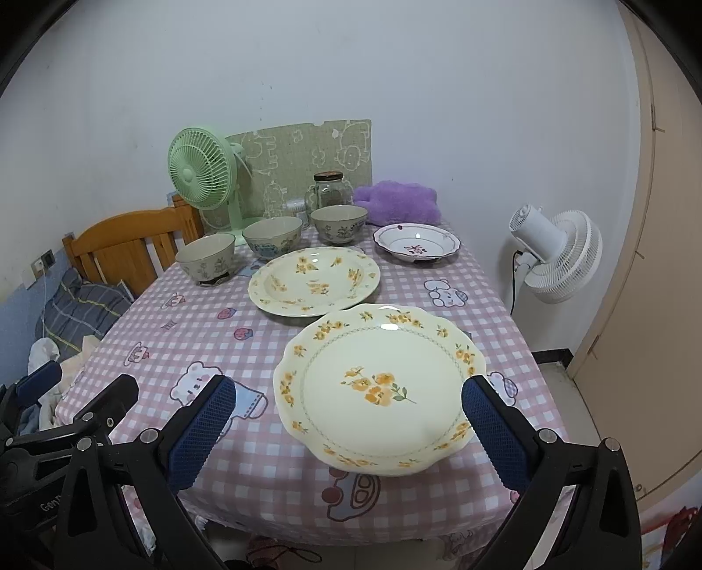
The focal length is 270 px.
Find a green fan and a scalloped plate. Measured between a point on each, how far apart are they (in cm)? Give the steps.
Green fan: pixel (201, 159), depth ≈ 46.3 cm
Scalloped plate: pixel (313, 282), depth ≈ 45.6 cm
Difference in the image plane ≈ 37.7 cm
Depth difference = 46.3 - 45.6 = 0.7 cm
Straight-line distance = sqrt(difference in the image plane^2 + depth difference^2) = sqrt(37.7^2 + 0.7^2) = 37.7 cm
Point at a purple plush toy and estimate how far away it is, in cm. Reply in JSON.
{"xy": [391, 202], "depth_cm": 63.7}
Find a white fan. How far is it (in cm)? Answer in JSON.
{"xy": [561, 256], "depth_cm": 53.4}
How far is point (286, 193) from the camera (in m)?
0.730
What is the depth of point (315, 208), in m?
0.651
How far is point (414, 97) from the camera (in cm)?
55.2
